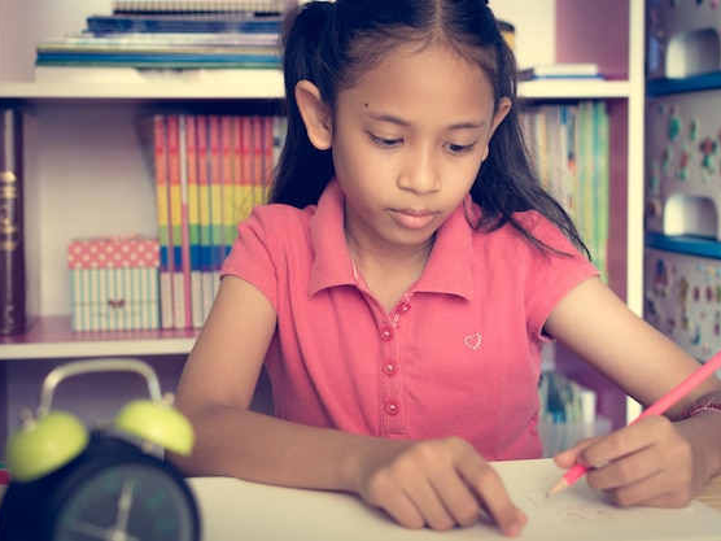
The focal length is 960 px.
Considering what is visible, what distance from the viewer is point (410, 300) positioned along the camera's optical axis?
106 centimetres

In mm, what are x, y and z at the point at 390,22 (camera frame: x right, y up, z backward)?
(31, 251, -975)

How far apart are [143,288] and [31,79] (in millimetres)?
483

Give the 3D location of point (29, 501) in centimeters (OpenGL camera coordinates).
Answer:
(-14, -10, -42)

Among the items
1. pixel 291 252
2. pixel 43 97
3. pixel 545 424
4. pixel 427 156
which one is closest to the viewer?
pixel 427 156

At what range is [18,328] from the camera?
5.10 ft

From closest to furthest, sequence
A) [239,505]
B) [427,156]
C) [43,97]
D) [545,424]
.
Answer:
[239,505] → [427,156] → [43,97] → [545,424]

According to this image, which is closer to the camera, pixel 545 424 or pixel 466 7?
pixel 466 7

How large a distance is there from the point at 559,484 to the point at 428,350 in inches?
16.2

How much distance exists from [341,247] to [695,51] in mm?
938

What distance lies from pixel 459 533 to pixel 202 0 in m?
1.42

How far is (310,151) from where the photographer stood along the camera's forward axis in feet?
3.90

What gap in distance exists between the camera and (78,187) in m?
1.81

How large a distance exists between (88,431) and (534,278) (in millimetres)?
716

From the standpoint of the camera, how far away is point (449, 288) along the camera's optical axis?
3.45 ft

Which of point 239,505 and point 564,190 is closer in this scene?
point 239,505

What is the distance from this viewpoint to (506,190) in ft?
3.75

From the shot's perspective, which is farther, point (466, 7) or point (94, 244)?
point (94, 244)

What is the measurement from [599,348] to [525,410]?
13 centimetres

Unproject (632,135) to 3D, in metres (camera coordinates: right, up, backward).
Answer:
(0.43, 0.21, -1.53)

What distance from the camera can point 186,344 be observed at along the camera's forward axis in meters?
1.53

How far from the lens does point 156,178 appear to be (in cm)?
160

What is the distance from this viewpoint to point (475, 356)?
3.52 ft
